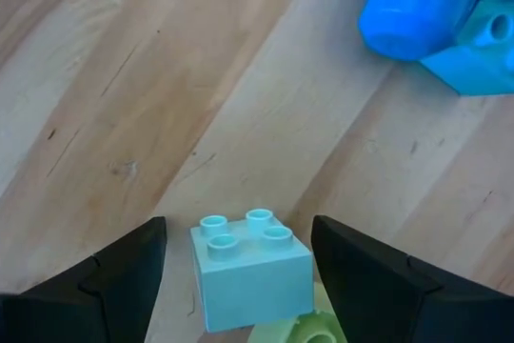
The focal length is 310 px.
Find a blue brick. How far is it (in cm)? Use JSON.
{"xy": [253, 260], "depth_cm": 8.3}
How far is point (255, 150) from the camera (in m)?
0.107
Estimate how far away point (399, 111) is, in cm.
11.3
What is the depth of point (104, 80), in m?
0.094
